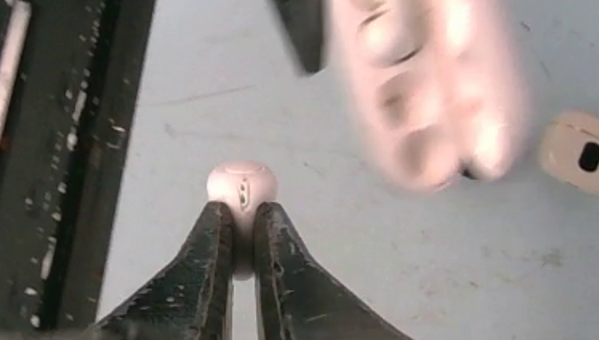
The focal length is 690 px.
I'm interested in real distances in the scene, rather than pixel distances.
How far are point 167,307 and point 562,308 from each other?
38.1cm

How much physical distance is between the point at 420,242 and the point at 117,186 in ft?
0.62

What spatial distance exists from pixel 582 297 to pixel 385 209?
4.97 inches

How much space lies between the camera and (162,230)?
418 mm

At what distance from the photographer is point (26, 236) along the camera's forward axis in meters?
0.41

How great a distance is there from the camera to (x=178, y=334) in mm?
81

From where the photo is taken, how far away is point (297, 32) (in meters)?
0.19

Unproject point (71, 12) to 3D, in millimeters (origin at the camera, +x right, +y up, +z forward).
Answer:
(-153, 105, 447)

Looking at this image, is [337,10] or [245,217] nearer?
[245,217]

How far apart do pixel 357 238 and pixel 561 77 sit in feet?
0.56

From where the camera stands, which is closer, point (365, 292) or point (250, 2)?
point (365, 292)

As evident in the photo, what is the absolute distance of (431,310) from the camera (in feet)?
1.37

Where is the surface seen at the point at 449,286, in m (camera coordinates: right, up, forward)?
(0.088, -0.069, 0.422)

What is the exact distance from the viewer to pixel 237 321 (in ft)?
0.29

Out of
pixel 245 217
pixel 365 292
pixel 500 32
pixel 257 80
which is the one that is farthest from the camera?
pixel 257 80

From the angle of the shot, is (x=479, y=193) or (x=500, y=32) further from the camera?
(x=479, y=193)

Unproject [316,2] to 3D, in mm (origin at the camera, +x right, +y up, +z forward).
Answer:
(4, 44, 181)

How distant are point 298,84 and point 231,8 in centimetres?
7.0

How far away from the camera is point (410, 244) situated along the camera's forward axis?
42.6cm

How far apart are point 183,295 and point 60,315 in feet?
1.13

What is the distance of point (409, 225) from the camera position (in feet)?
1.41

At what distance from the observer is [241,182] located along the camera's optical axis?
149 millimetres

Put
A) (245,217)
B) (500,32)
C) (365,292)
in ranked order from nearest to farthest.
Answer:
(245,217), (500,32), (365,292)
